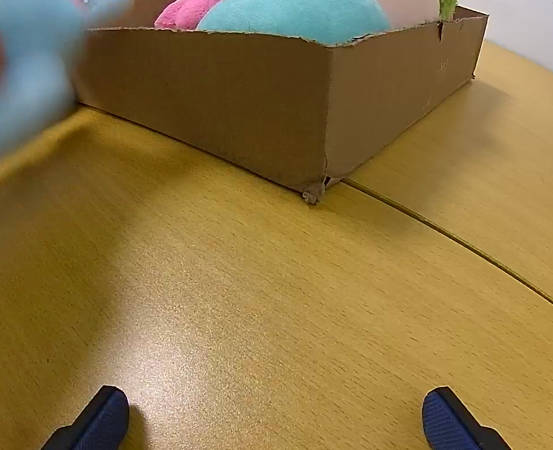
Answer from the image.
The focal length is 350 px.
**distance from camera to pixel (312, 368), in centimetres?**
It's about 11.4 cm away.

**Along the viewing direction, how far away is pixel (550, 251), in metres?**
Depth: 0.155 m.

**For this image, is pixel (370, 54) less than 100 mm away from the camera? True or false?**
false

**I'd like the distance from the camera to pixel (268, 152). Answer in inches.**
About 6.7 in.

